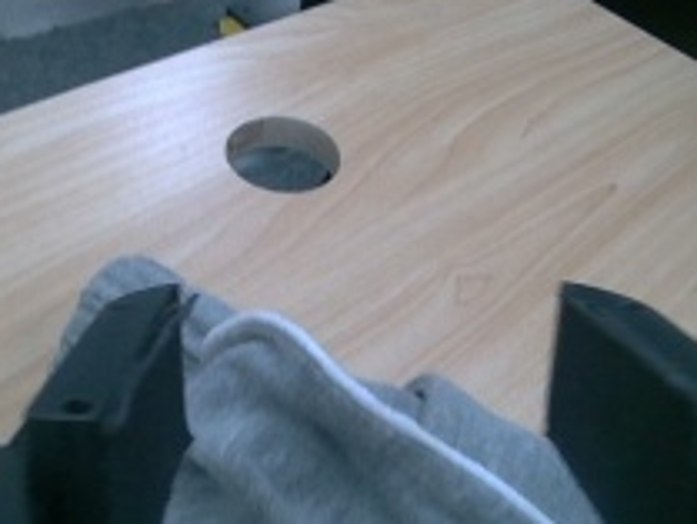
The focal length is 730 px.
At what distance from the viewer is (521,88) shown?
1.239 ft

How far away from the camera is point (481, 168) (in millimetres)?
329

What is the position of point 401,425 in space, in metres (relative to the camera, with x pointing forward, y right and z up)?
(0.133, 0.010, -0.030)

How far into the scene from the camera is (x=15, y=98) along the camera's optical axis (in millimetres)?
1198

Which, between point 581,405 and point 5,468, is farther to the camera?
point 581,405

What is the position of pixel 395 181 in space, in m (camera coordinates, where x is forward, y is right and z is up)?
(0.313, 0.019, 0.034)

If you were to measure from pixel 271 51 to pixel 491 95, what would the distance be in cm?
11.1

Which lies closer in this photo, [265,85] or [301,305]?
[301,305]

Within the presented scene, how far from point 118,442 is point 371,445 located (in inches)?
2.87

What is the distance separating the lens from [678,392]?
0.076 m

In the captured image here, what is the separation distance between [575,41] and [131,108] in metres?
0.249

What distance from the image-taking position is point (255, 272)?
0.873ft

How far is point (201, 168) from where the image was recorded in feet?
0.980

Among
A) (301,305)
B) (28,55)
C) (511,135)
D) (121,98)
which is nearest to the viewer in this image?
(301,305)

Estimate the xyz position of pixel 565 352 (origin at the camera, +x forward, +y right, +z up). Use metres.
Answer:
(0.100, 0.029, -0.012)

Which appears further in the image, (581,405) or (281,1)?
(281,1)

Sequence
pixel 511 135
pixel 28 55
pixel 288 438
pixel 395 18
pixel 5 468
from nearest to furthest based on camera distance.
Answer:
pixel 5 468
pixel 288 438
pixel 511 135
pixel 395 18
pixel 28 55

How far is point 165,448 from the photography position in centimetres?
8.7

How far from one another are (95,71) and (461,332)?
3.892 ft

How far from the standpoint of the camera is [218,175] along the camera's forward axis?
0.297 metres

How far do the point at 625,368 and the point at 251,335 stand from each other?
0.078m

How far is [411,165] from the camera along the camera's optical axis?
322 millimetres

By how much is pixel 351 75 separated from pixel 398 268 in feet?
0.411
